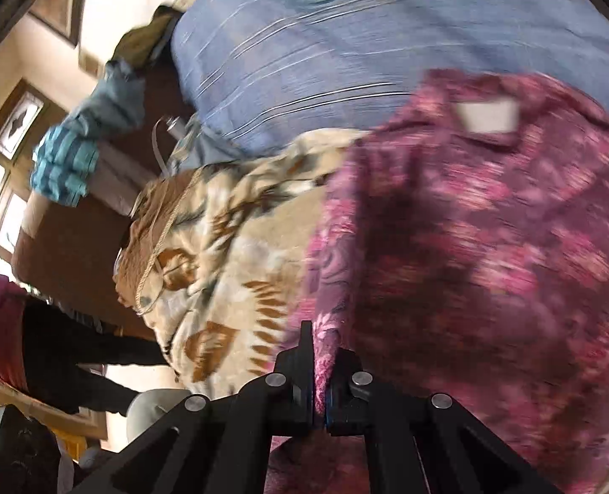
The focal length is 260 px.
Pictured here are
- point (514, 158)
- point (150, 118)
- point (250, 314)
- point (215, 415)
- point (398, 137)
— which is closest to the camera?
point (215, 415)

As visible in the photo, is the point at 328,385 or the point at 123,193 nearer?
the point at 328,385

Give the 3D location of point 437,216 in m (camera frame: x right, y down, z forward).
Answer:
(0.136, -0.032, 0.240)

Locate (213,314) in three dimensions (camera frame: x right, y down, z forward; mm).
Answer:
(-148, 108, 392)

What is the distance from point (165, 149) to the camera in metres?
0.639

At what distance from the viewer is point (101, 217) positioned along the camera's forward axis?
0.584m

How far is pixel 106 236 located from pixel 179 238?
1.064 feet

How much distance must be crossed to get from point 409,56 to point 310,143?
0.744ft

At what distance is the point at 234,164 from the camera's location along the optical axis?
55.1 cm

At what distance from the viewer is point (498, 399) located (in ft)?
0.424

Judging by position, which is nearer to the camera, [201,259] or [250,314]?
[250,314]

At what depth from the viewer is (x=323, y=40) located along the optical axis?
28.7 centimetres

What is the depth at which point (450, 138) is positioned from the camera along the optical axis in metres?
0.246

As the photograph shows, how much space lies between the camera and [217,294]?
399 millimetres

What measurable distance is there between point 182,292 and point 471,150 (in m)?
0.544

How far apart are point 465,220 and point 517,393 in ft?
0.559

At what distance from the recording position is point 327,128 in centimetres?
40.4

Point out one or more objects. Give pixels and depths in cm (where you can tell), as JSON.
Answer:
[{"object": "blue bedcover", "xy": [350, 56], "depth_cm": 28.5}, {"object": "teal cloth", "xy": [63, 165]}, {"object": "shirt", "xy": [477, 245], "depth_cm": 20.6}]
